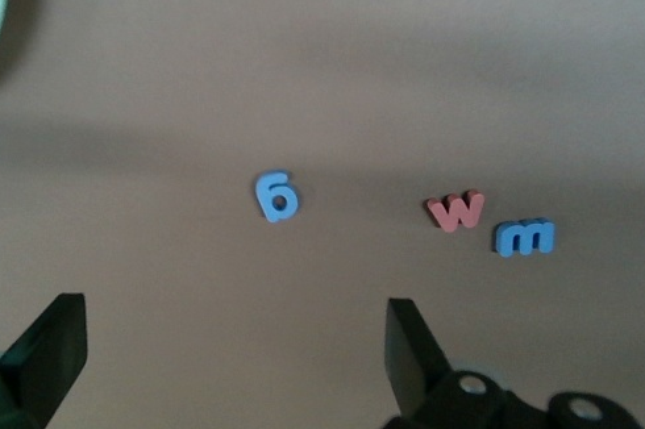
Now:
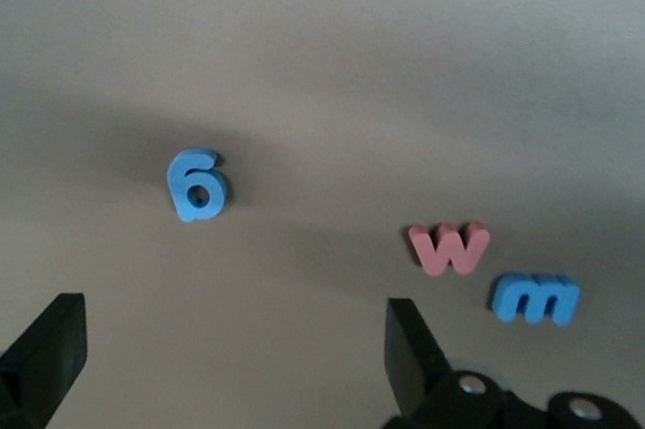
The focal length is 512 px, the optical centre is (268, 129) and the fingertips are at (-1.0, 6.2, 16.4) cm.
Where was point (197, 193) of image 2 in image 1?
[278, 201]
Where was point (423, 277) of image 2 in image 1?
[442, 234]
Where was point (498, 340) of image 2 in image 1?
[502, 272]
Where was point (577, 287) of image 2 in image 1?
[552, 223]
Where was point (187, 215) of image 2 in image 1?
[273, 217]
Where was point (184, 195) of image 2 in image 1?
[270, 203]
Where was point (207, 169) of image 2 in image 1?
[283, 182]
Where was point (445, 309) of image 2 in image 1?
[462, 256]
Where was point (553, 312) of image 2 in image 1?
[539, 244]
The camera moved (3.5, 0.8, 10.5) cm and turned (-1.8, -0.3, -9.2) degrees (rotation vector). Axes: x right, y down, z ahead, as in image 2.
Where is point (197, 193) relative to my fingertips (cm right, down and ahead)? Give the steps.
In image 1: (278, 201)
Lens distortion: small
Corrected for the turn = (278, 201) rotated by (1.8, 0.3, 9.2) degrees = (270, 186)
Disparity in x = 270 − 197 = 73 px
Pixels from centre = 270 − 268 = 2 px
Depth = (focal length × move right − pixels from centre × move ahead) ÷ disparity = (512 × 3.5 − 2 × 10.5) ÷ 73 = (1792 − 21) ÷ 73 = 1771 ÷ 73 = 24.3 cm
Right of the camera = (x − centre x) × depth ÷ focal length = (197 − 268) × 24.3 ÷ 512 = -3.4 cm
Down from the camera = (y − centre y) × depth ÷ focal length = (193 − 129) × 24.3 ÷ 512 = 3.0 cm
From the fingertips = (right, down, depth) − fingertips = (-3.4, 3.0, 24.3) − (-1.0, 6.2, 16.4) = (-2.4, -3.2, 7.9) cm
Between the fingers? no
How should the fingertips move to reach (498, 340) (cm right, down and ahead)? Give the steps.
In image 1: (502, 272)
Lens distortion: small
Corrected for the turn = (502, 272) rotated by (1.8, 0.3, 9.2) degrees = (479, 291)
Disparity in y = 291 − 340 = -49 px
Pixels from centre = 291 − 129 = 162 px
Depth = (focal length × move down − pixels from centre × move ahead) ÷ disparity = (512 × 0.8 − 162 × 10.5) ÷ (-49) = (409.6 − 1701) ÷ (-49) = -1291.4 ÷ (-49) = 26.4 cm
Right of the camera ≈ 11.9 cm
Down from the camera ≈ 11.0 cm
From the fingertips = (right, down, depth) − fingertips = (11.9, 11.0, 26.4) − (-1.0, 6.2, 16.4) = (12.9, 4.8, 10.0) cm
Between the fingers? no
